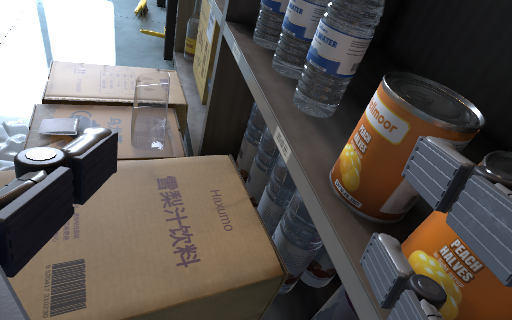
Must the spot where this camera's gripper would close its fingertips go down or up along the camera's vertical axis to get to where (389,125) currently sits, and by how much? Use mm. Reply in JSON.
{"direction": "up", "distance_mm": 36}

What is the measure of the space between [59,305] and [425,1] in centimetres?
78.2

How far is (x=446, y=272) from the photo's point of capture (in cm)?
20.2

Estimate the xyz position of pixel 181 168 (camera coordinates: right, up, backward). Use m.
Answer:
(-0.100, -0.011, -0.418)

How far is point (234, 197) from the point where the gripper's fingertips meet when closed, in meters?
0.262

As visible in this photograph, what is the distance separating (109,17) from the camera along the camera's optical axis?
170.6 cm

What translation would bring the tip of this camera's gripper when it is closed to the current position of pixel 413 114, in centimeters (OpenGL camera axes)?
(11.6, 4.3, -8.5)

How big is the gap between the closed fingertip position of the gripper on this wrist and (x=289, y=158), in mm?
213

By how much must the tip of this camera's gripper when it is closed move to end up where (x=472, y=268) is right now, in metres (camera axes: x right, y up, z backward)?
(0.130, -0.057, -0.041)

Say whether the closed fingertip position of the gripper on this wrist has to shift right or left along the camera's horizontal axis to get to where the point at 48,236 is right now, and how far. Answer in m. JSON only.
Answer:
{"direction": "left", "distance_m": 0.065}

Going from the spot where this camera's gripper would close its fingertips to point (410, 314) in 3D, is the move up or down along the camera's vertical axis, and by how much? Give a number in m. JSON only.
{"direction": "down", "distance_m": 0.051}

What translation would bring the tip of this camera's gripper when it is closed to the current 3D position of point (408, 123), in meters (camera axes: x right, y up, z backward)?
(0.115, 0.036, -0.089)

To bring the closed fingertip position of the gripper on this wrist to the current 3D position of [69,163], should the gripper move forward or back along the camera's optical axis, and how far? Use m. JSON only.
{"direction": "back", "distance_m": 0.036}

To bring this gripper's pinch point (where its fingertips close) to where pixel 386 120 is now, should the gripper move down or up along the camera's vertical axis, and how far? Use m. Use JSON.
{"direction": "up", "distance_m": 0.040}

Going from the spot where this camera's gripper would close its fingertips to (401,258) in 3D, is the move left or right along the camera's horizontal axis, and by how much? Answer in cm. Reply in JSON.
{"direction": "right", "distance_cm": 6.6}

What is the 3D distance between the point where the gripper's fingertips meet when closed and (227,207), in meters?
0.249

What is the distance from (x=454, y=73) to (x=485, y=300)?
0.521 meters

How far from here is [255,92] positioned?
458 millimetres

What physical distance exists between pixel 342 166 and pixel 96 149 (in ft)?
0.762

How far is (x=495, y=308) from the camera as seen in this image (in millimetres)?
188
